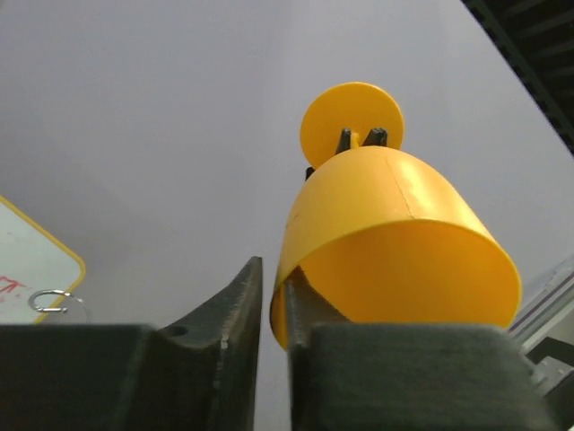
the spot at pixel <450, 177> z-depth (mm) = 630
closer to camera (the spot at pixel <66, 133> vs the spot at pixel <544, 93>) = spot at pixel <66, 133>
the spot at pixel <25, 176> depth (mm) = 595
the spot at pixel <534, 90> to the spot at pixel <450, 177> dist (mm) = 2459
direct distance the spot at pixel <544, 93>–the spot at pixel <66, 133> (mm) = 2925
the spot at pixel <314, 130> distance from viewpoint (mm) = 253
the spot at pixel <534, 90> distance to camera (mm) = 2445
the spot at pixel <211, 276> depth (mm) = 653
